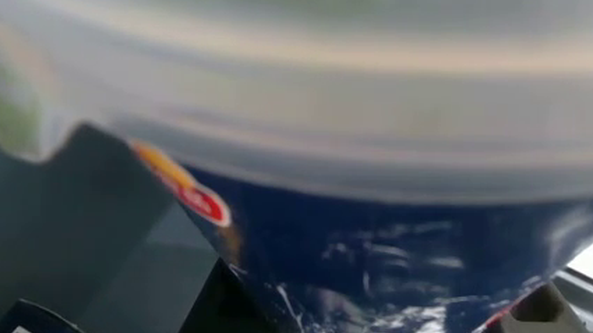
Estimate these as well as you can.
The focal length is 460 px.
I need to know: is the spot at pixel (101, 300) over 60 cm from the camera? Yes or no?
no
